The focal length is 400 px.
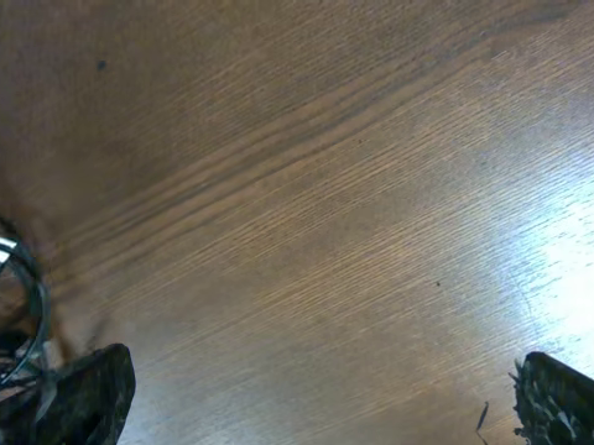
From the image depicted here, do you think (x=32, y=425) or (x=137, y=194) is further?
(x=137, y=194)

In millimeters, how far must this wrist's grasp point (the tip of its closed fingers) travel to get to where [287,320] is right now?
179

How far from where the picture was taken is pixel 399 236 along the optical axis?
0.25 meters

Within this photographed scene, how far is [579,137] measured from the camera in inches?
8.86

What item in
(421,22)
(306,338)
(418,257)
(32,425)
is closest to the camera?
(32,425)

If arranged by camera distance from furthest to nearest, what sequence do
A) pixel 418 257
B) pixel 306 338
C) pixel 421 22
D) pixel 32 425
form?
pixel 306 338
pixel 418 257
pixel 421 22
pixel 32 425

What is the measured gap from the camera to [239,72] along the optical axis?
0.24 meters

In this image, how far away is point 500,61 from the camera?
221mm

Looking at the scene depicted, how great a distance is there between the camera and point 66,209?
0.883ft

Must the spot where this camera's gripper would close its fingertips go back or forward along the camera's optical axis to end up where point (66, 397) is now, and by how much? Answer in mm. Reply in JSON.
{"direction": "back", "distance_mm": 20}

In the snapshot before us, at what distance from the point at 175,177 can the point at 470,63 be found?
7.48 inches

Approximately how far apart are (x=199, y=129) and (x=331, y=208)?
0.09m

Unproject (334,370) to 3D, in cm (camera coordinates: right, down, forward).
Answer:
(2.7, 10.2, 27.5)

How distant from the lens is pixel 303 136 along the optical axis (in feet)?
0.80

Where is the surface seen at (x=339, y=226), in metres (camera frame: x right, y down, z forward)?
(0.027, 0.003, 0.253)

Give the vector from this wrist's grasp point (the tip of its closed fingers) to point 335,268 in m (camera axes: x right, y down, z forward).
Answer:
(0.018, -0.005, 0.164)

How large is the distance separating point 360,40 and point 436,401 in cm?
24.2

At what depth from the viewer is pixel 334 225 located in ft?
0.83

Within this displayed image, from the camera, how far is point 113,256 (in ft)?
0.90

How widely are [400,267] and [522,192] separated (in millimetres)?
88

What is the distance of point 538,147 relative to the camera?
0.23 metres

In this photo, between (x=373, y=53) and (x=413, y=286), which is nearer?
(x=373, y=53)

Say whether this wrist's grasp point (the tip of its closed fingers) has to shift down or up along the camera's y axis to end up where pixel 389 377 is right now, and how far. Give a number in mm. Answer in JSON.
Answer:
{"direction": "down", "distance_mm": 72}

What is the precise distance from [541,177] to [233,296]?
0.21 m

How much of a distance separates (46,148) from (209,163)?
0.10 metres

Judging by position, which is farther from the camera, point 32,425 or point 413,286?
point 413,286

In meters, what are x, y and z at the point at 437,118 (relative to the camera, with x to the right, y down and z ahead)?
(0.084, -0.062, 0.232)
